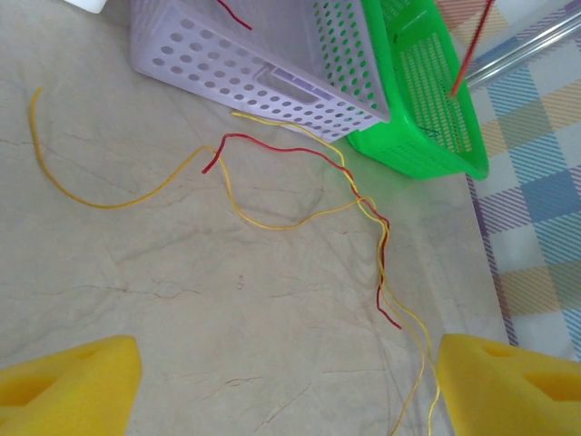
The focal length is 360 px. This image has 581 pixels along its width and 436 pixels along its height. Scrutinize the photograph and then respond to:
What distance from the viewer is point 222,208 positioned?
0.295m

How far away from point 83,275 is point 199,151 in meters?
0.134

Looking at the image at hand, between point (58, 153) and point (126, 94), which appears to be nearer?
point (58, 153)

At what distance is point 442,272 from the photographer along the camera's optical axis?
53.8 centimetres

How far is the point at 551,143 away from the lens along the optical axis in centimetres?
72.9

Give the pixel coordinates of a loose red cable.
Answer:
(272, 148)

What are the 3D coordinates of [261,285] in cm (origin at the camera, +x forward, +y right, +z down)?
(29.7, -2.0, 5.5)

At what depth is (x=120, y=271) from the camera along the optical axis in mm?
224

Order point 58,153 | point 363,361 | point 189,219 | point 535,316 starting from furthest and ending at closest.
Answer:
1. point 535,316
2. point 363,361
3. point 189,219
4. point 58,153

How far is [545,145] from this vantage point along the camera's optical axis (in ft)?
2.417

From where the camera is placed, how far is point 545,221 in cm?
71.0

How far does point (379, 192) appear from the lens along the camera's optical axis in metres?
0.479

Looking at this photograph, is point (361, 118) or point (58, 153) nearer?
point (58, 153)

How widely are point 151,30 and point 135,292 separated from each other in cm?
17.5

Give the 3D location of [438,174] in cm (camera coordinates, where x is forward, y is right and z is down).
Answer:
(51.5, 22.3, -6.4)

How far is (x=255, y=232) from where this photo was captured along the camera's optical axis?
1.020 ft
